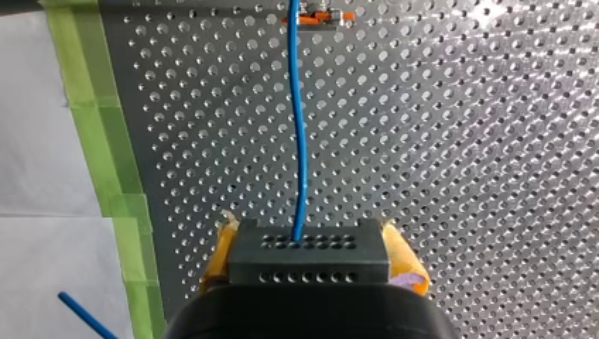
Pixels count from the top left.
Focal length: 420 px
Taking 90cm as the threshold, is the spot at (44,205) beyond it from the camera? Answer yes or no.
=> No.
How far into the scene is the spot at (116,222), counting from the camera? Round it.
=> 46cm.
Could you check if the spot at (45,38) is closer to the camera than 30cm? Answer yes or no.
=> No.
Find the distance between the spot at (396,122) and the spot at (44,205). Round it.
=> 38cm.
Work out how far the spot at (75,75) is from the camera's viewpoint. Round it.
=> 41cm.
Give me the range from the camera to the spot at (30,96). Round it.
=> 41cm.
